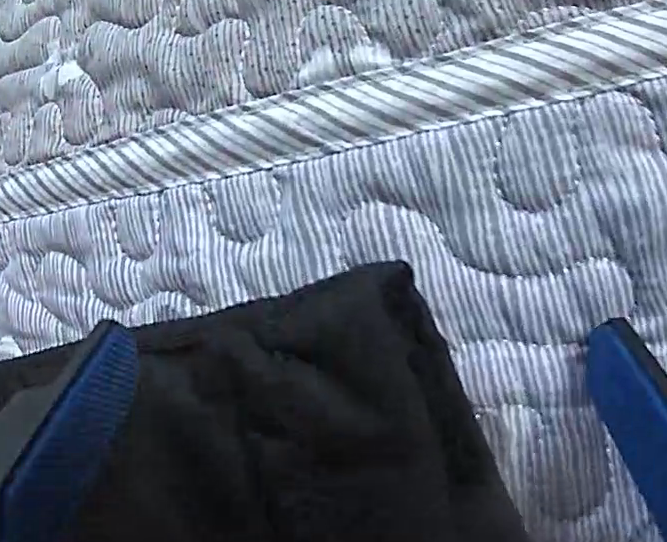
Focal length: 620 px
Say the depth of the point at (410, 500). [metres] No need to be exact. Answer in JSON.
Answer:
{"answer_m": 0.12}
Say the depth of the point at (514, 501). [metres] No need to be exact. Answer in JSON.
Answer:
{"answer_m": 0.12}
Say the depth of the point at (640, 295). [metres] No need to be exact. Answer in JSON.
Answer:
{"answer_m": 0.10}
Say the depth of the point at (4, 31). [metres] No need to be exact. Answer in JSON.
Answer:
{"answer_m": 0.20}
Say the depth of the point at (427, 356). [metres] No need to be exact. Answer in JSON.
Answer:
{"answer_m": 0.12}
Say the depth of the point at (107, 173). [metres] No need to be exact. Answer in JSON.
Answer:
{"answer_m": 0.16}
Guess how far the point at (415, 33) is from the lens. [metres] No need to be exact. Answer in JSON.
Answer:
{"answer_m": 0.12}
